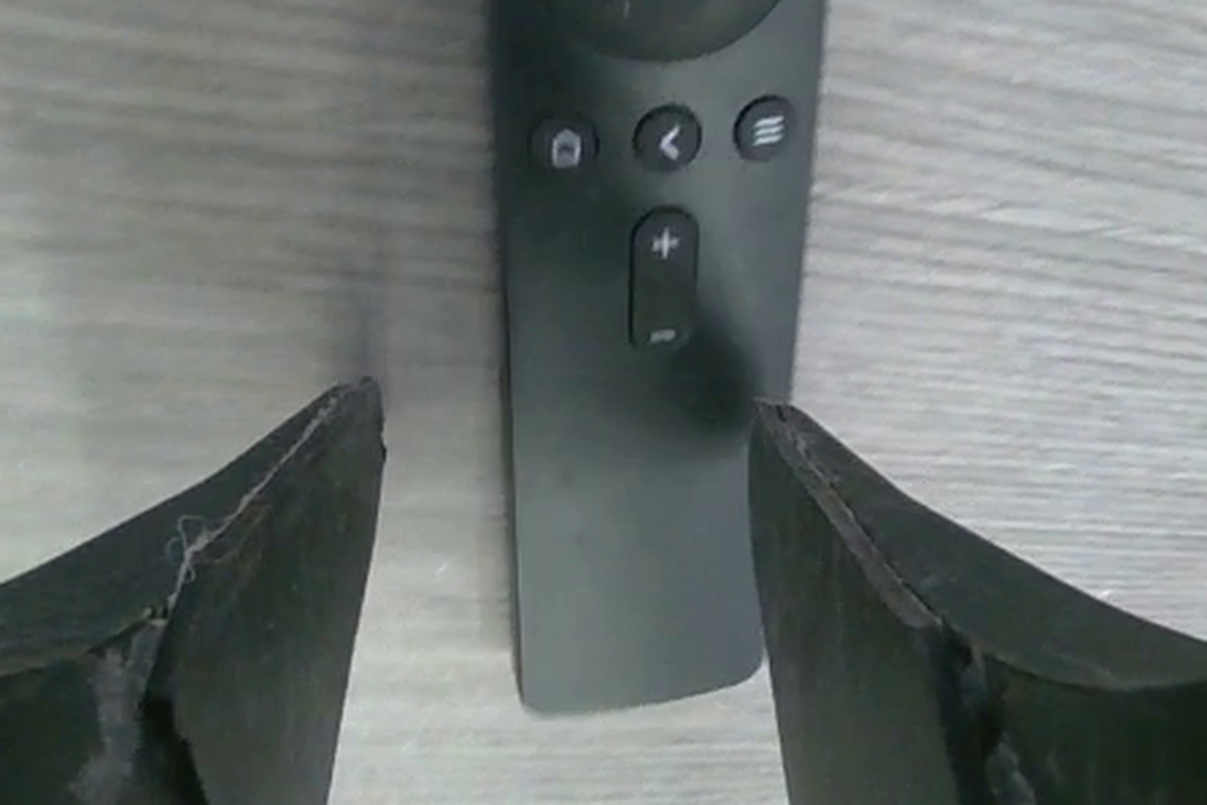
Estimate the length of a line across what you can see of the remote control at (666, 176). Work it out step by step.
Actual span: about 3.8 cm
Edge pixels: (498, 176), (808, 176)
Apparent span = 808 - 498 = 310 px
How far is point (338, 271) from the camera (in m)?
0.145
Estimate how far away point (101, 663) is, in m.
0.066
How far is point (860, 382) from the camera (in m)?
0.174
